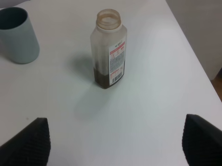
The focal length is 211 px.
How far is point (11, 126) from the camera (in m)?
0.368
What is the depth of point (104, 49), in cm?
33.5
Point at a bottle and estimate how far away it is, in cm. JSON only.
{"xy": [108, 51], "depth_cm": 33.9}
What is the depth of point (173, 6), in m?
0.760
